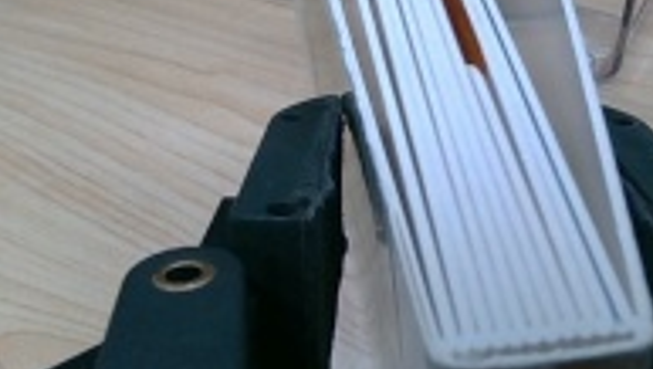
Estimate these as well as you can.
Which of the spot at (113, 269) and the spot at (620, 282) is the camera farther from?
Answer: The spot at (113, 269)
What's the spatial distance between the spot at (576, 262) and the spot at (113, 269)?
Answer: 188 millimeters
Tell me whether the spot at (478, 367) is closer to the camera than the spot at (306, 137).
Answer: Yep
